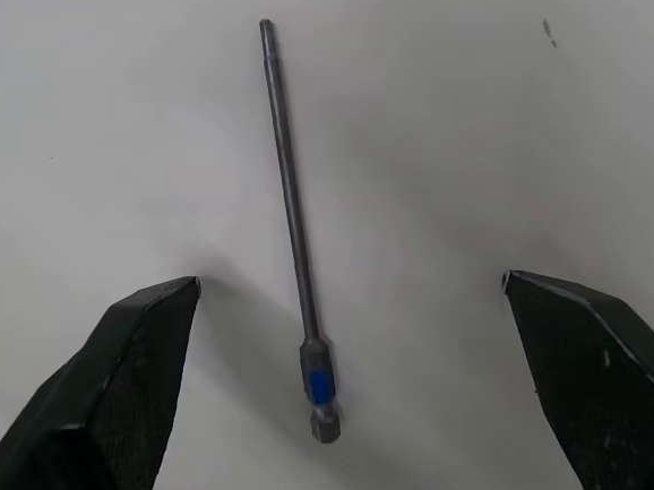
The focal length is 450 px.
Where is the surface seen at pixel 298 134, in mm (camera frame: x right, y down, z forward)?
(-7, -25, 100)

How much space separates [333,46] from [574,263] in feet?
0.242

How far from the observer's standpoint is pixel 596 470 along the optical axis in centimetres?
7.1

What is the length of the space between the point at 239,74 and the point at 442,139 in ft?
0.156

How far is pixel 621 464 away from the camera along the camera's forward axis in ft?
0.214

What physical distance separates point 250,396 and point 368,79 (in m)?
0.079

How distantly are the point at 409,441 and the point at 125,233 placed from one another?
0.281 feet

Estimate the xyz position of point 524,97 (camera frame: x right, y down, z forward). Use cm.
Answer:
(4.4, -3.3, 10.1)

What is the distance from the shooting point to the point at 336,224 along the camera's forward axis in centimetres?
10.3

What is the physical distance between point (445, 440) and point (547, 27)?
0.098 meters

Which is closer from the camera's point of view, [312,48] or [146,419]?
[146,419]

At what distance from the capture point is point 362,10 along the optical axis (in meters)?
0.097

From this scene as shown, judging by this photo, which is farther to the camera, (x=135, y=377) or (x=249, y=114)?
(x=249, y=114)

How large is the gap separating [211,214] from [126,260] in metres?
0.023

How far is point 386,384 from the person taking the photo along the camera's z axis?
4.30 inches

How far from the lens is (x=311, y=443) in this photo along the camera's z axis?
11.1cm

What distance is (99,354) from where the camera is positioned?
0.063m

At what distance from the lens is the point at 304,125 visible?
100 millimetres

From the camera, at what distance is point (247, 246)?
10.3cm

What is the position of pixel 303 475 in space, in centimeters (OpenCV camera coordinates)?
(-0.6, 5.8, 11.2)

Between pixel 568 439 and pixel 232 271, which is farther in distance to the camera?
pixel 232 271
